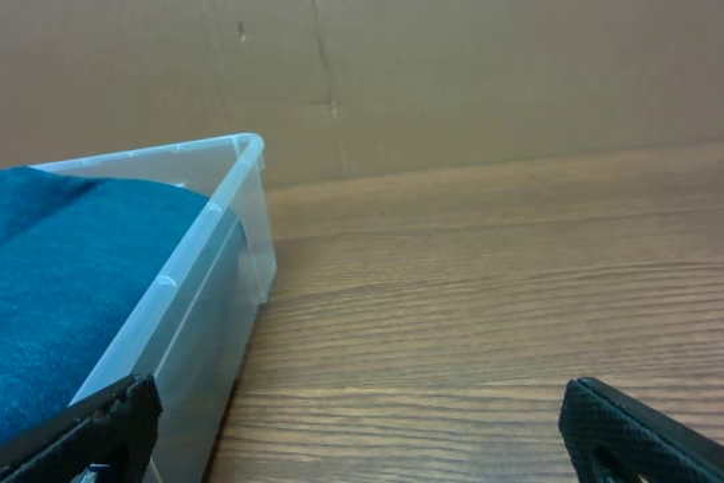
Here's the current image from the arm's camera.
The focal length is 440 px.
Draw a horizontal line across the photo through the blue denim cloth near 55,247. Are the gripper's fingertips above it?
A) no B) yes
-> A) no
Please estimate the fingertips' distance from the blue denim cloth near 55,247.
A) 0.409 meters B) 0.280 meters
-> B) 0.280 meters
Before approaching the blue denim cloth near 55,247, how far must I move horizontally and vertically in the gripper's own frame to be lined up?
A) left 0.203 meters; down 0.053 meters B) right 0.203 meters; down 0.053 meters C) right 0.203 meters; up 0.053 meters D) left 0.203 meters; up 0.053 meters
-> A) left 0.203 meters; down 0.053 meters
